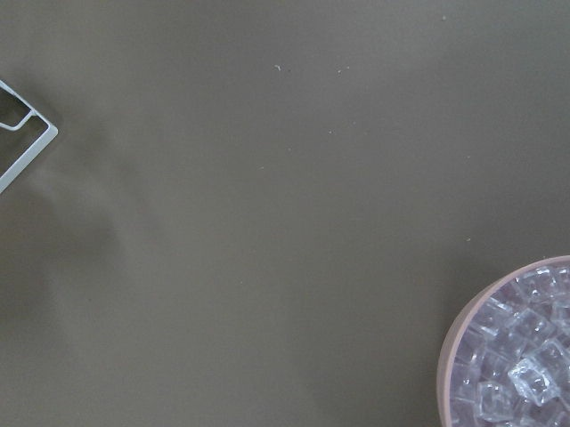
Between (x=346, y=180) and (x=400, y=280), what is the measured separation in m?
0.104

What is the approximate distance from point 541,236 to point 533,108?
0.406 feet

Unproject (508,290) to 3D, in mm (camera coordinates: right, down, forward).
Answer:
(157, 53, 291)

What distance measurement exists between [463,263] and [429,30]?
0.759 ft

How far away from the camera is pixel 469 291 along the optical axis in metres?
0.369

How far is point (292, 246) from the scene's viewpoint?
37.8 centimetres

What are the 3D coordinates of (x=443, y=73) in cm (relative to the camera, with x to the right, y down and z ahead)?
(15.4, -13.9, 40.3)

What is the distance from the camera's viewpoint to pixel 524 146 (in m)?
0.390

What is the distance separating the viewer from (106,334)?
36.8 cm

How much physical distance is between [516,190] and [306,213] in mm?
195

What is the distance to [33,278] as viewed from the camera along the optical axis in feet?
1.237

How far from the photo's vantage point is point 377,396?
0.356 m

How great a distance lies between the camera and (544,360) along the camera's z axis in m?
0.297

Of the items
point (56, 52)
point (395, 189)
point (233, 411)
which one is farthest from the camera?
point (56, 52)

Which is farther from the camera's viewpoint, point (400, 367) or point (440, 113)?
point (440, 113)

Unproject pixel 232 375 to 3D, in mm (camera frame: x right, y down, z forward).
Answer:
(-46, 139, 360)

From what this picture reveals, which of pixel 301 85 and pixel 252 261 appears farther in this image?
pixel 301 85

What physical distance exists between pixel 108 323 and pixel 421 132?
0.337 metres

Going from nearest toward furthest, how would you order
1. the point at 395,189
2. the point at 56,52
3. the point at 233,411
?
the point at 233,411 → the point at 395,189 → the point at 56,52

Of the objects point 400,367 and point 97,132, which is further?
point 97,132

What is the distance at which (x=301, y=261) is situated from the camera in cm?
37.6

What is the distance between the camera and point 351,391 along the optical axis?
14.04 inches

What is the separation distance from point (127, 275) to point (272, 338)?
142 millimetres
